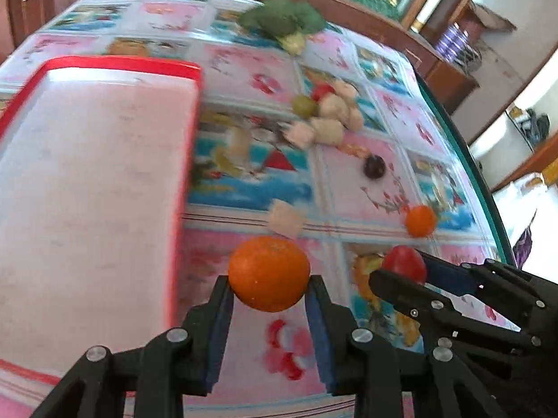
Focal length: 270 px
**Question:** To slide the red-rimmed white tray located at column 57, row 254 toward the centre of the photo, which side of it should I push, left or right?
A: left B: right
**Answer:** A: left

**Question:** With col = int(2 * x / width), which index would the red-rimmed white tray located at column 57, row 254 get, column 0 or column 1?
A: column 1 B: column 0
**Answer:** B: column 0

